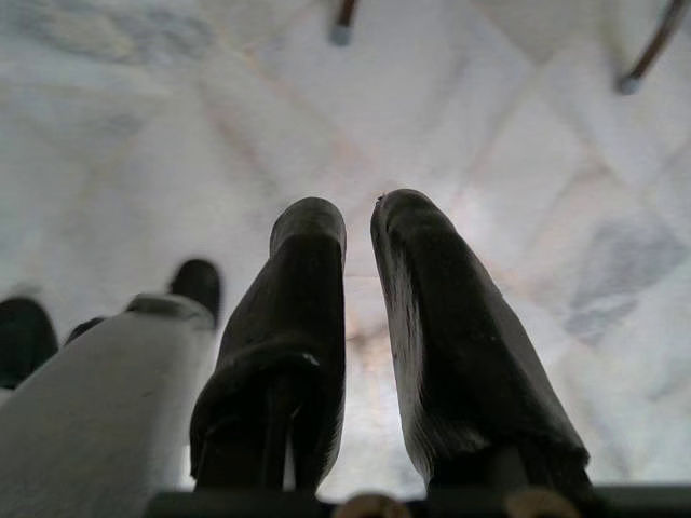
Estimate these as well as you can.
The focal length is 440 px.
How much distance separates the camera from pixel x=216, y=191? I need it in centimeters.
=> approx. 59.5 centimeters
Along the viewing direction, how far away is pixel x=582, y=372? I need it in centimeters.
=> approx. 72.0 centimeters
Tell which is farther away: pixel x=656, y=321 or pixel x=227, y=239.
=> pixel x=656, y=321
Estimate depth: pixel x=640, y=475. I need it in centimeters.
=> approx. 76.6 centimeters
Estimate depth: pixel x=136, y=78. I need it in centimeters.
=> approx. 57.0 centimeters
What's the camera depth reading for pixel x=678, y=408? I need it in centimeters.
=> approx. 76.1 centimeters
